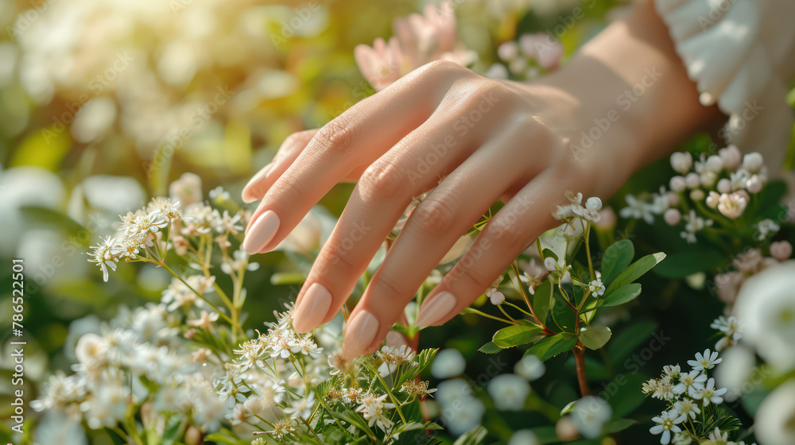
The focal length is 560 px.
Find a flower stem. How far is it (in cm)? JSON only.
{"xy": [581, 369], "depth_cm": 17.4}
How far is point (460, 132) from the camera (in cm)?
19.2
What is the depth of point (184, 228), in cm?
19.7
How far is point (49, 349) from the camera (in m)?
0.242
